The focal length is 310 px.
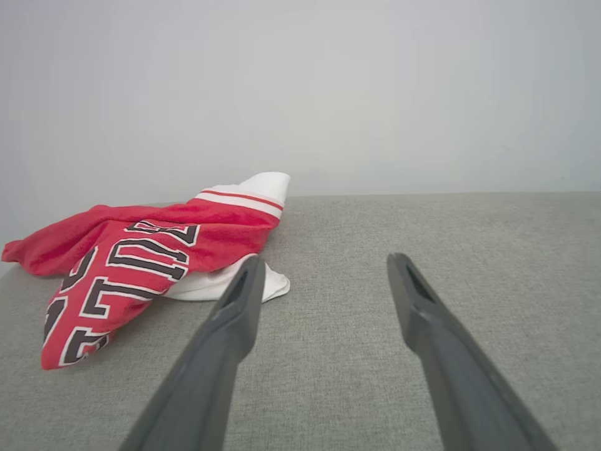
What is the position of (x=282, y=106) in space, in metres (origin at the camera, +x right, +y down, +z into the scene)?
(-0.032, -0.201, 0.522)

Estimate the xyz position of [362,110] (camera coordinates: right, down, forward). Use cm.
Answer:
(10.6, -20.0, 52.5)

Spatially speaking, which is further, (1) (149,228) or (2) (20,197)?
(2) (20,197)

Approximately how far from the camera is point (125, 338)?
0.836ft

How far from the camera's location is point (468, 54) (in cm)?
48.0

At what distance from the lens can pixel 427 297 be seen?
8.2 cm

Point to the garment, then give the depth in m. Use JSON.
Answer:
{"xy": [135, 264], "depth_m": 0.231}

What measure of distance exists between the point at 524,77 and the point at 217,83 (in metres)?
0.530

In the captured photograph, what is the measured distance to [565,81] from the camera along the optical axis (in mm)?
499

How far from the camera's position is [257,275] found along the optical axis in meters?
0.099

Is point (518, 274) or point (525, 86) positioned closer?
point (518, 274)

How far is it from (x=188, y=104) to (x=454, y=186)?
1.700 ft

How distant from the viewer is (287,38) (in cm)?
47.1

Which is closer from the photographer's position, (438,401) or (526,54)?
(438,401)

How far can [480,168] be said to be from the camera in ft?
1.907

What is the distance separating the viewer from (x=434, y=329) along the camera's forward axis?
0.070 meters

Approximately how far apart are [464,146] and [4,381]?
2.214ft

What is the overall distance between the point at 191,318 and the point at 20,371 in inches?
5.08
